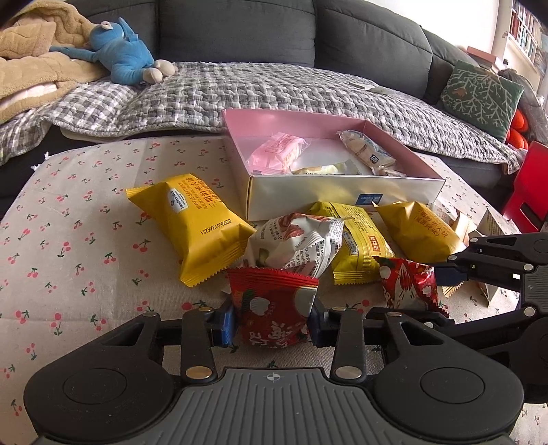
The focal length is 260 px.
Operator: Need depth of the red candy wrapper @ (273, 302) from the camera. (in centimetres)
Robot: 11.8 centimetres.
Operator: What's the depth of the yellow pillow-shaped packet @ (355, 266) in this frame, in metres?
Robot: 0.182 metres.
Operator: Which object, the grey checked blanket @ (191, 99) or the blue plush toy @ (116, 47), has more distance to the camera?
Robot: The blue plush toy.
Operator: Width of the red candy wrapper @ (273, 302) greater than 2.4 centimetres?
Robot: Yes.
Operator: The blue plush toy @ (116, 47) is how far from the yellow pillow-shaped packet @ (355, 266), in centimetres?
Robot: 75.6 centimetres.
